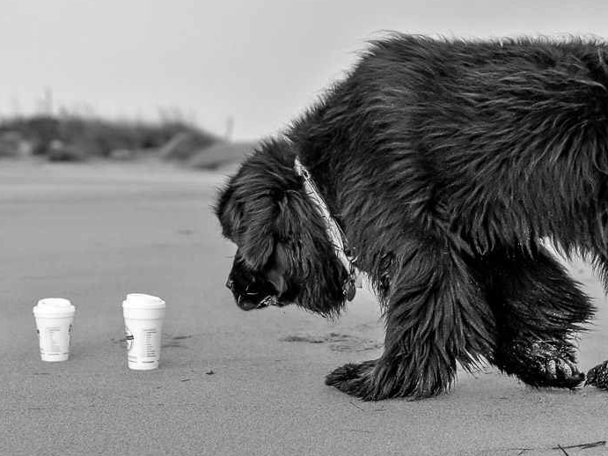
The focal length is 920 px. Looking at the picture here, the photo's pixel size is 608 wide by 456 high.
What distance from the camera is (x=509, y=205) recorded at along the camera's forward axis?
2.95 meters

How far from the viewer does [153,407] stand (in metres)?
2.93

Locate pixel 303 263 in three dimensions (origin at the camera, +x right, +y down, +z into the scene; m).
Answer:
(0.00, 0.13, 3.37)

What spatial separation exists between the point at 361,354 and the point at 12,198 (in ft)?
24.8

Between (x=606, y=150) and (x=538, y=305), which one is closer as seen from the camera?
(x=606, y=150)

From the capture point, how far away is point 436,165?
9.80 feet

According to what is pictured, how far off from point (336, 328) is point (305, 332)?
186 mm

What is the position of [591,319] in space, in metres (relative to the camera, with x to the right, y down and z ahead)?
(1.09, 0.34, 3.48)

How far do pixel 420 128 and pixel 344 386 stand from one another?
931mm

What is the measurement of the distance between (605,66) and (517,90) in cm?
29

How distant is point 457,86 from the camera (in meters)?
3.04

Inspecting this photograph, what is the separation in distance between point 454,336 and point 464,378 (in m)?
0.44

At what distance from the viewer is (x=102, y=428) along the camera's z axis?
2.69 meters

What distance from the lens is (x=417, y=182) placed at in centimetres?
300

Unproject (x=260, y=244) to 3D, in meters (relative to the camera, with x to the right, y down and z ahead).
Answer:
(-0.16, 0.06, 3.36)

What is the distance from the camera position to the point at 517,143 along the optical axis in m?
2.92

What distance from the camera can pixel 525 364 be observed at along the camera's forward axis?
336cm

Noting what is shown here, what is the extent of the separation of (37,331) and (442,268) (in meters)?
1.85

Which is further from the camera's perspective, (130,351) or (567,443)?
(130,351)

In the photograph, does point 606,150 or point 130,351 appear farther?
point 130,351

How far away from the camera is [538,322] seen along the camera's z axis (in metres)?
3.40
